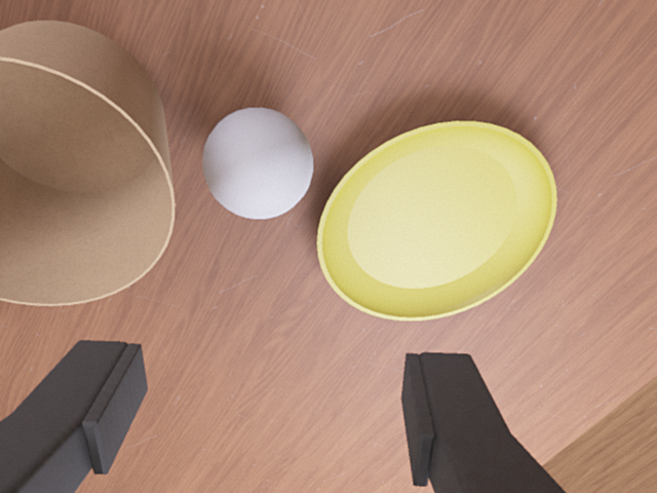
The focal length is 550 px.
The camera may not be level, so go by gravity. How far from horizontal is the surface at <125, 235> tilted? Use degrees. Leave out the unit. 82
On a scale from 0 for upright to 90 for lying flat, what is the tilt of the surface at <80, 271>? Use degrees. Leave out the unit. 8
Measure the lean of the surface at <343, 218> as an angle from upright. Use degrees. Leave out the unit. 66
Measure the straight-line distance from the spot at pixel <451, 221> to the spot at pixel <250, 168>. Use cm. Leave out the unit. 18.2
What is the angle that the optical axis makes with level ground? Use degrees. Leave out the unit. 51
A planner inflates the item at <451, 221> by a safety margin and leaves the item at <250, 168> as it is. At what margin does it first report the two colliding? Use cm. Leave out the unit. 2.8
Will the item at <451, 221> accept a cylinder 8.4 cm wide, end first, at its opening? yep
